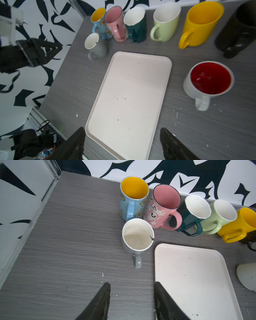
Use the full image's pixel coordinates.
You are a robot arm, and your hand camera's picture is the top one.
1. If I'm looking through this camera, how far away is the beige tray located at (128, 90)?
The beige tray located at (128, 90) sits about 37.5 centimetres away.
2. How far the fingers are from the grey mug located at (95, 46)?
Something like 38.0 centimetres.
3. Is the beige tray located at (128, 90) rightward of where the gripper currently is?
Yes
